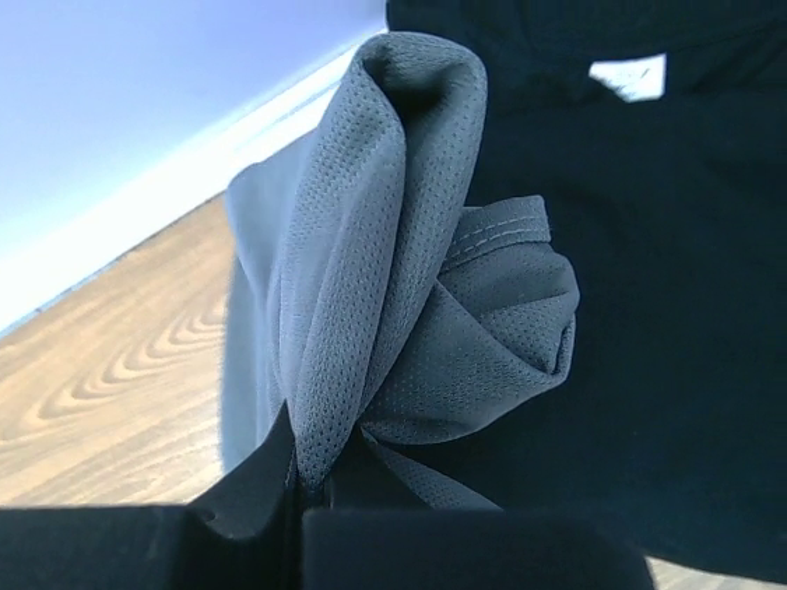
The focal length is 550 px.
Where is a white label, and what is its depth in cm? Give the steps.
Pixel: (636, 80)
Opposite edges: (627, 61), (632, 101)
Size in pixels = √((632 - 627)² + (101 - 61)²) = 40 px
Real size ≈ 1.8 cm
Distance = focal length · real size / size in pixels = 550 · 1.8 / 40 = 24.8 cm
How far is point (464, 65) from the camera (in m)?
0.106
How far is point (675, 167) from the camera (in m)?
0.225
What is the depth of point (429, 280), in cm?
11.0
